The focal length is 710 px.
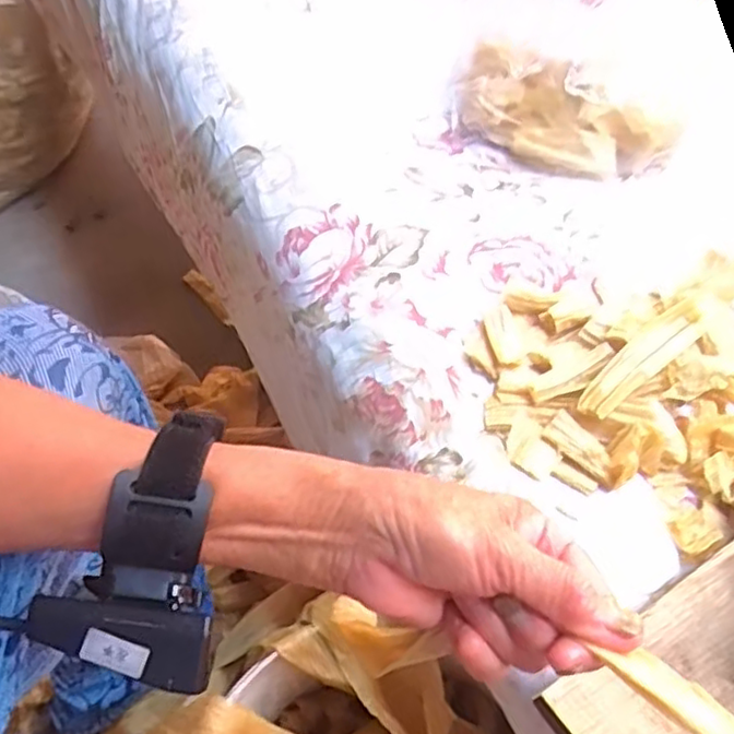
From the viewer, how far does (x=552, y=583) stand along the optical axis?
0.832ft

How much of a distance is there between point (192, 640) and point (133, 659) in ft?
0.074

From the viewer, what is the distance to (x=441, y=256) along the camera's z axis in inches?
18.08

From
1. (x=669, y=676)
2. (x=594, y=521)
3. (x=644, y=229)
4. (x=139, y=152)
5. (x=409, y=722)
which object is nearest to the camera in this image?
(x=669, y=676)

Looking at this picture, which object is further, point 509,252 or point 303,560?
point 509,252

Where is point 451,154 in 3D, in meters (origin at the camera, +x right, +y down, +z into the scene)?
(0.063, -0.159, 0.528)

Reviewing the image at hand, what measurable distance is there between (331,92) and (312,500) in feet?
1.300

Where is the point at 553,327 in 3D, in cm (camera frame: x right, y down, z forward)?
(11.3, -2.4, 42.7)

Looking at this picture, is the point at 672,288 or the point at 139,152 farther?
the point at 139,152

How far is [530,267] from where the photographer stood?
0.458 m

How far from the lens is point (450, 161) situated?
523mm

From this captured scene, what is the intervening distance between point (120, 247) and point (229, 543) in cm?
75.7

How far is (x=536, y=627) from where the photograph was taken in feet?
0.857

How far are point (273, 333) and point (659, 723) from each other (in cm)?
33.4

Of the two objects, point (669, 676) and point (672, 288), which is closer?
point (669, 676)

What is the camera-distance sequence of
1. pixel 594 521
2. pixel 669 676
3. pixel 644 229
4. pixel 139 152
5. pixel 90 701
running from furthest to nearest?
pixel 139 152 > pixel 90 701 > pixel 644 229 > pixel 594 521 > pixel 669 676

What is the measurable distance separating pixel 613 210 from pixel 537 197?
5.2cm

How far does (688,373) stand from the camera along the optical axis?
39.5 cm

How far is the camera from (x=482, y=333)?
425mm

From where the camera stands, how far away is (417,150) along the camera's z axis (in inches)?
20.77

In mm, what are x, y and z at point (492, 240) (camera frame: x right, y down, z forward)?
(82, -83, 465)

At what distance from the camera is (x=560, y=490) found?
14.73 inches

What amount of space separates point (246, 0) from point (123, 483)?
53.0 centimetres
